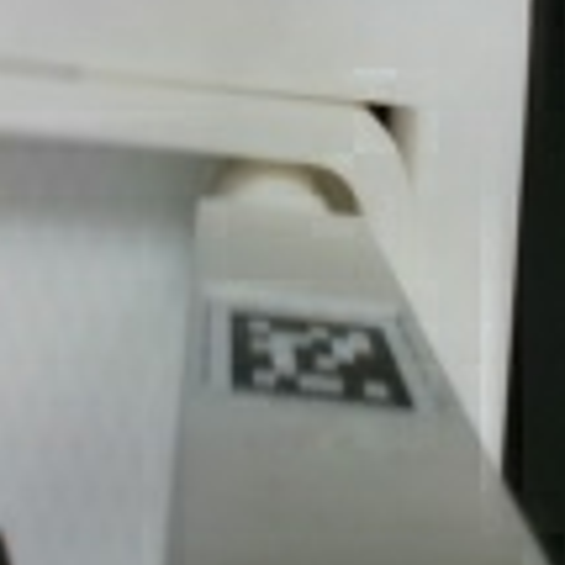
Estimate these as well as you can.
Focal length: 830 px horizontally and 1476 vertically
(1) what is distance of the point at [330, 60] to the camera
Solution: Estimated at 156 mm.
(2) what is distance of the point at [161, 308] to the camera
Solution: Estimated at 186 mm.
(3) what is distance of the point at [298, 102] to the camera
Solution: Estimated at 157 mm.
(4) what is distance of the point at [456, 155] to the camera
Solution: Estimated at 160 mm.
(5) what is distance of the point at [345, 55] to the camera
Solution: Estimated at 157 mm.
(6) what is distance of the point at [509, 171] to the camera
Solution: Estimated at 161 mm.
